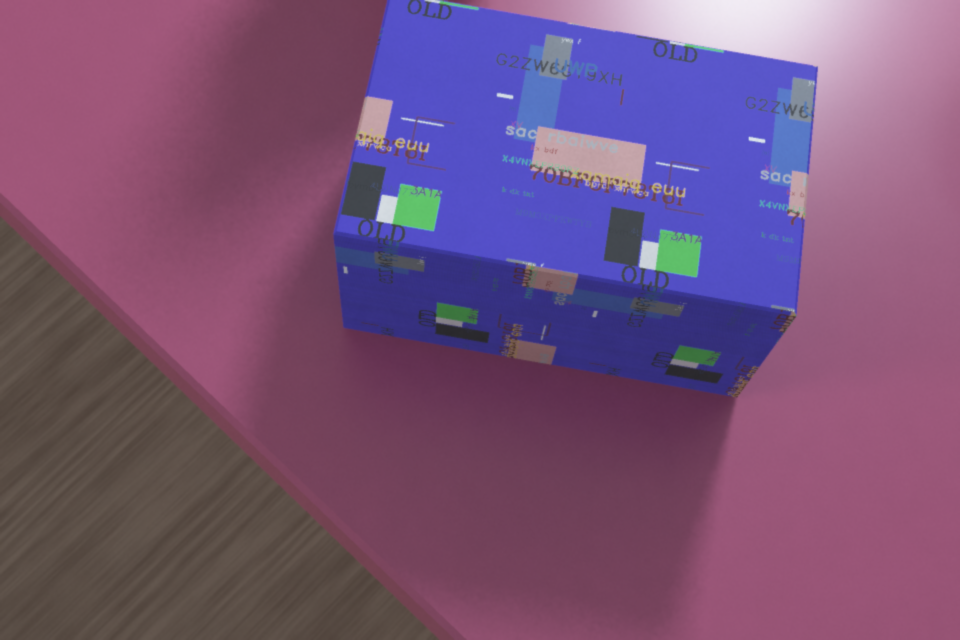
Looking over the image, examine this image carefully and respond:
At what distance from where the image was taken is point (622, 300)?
14.15 inches

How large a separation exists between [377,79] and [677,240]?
92 millimetres

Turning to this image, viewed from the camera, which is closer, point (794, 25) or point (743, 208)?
point (743, 208)

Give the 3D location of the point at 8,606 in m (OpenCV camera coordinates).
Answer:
(-0.429, 0.261, 1.237)

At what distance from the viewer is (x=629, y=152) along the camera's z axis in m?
0.364

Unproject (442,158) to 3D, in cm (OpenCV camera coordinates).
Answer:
(-1.0, -4.3, 36.1)

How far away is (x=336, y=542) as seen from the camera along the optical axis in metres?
1.274

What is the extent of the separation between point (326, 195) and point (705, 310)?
0.446 ft

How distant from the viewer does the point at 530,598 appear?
387mm

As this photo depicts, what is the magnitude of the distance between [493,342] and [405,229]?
6.4 cm

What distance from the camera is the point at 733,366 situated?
1.277ft

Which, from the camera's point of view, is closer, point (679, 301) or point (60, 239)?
point (679, 301)

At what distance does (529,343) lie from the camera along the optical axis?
399mm

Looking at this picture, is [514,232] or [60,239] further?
[60,239]

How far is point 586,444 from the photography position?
0.405m

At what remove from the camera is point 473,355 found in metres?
0.413

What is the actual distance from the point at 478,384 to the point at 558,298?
2.19 inches
